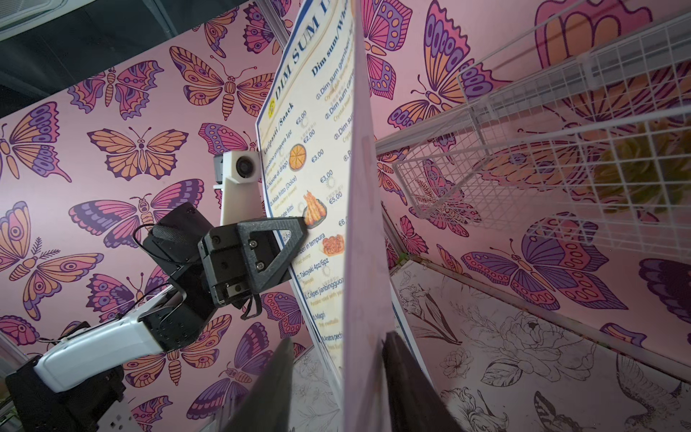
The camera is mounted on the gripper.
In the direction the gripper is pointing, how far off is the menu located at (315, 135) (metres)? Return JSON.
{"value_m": 0.133}
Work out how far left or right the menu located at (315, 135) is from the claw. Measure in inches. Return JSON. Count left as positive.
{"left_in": 0.8}
